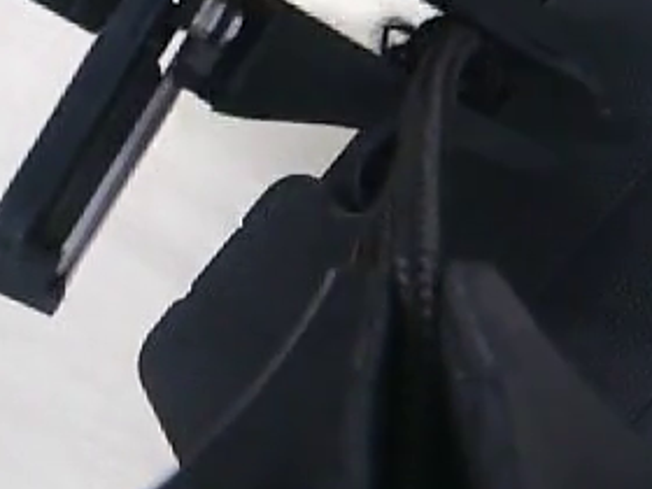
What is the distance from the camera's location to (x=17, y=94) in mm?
568

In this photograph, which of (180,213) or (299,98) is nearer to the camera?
(299,98)

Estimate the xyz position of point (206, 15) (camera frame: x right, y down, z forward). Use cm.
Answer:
(-2.2, -4.1, 20.2)

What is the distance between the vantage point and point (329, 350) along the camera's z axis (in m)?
0.098

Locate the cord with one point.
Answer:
(427, 201)

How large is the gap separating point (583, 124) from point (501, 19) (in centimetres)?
6.0

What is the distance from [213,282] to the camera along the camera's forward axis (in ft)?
1.136

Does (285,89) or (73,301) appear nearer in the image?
(285,89)

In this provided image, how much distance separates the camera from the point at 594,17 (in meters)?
0.285

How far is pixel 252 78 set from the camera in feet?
0.705

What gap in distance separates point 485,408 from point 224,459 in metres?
0.020

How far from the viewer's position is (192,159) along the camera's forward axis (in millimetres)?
467

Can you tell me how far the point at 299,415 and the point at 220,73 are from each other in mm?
132

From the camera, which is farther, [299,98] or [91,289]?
[91,289]

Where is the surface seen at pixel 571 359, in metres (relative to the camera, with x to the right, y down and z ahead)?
(0.055, 0.025, 0.261)

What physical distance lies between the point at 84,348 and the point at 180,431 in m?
0.148

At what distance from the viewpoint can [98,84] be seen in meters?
0.199

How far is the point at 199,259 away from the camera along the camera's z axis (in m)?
0.445
